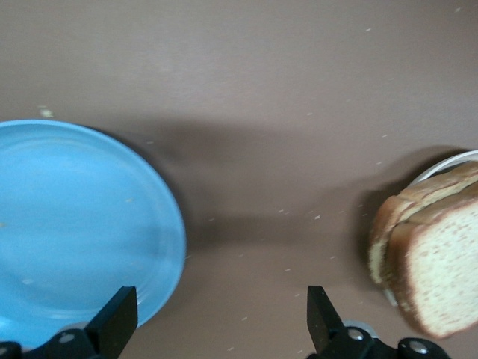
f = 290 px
Along the gripper's pointing direction, the blue plate @ x=75, y=225 lies ahead of the fingertips by 8.2 centimeters.
Ignoring sideways offset, the sandwich @ x=433, y=262 is ahead of the fingertips along the tool axis by 8.1 centimeters.
Relative to the jaws, the side-to-side position of the blue plate @ x=75, y=225 is 13.1 centimeters to the left.
Relative to the jaws, the side-to-side position of the sandwich @ x=433, y=262 is 17.5 centimeters to the right.
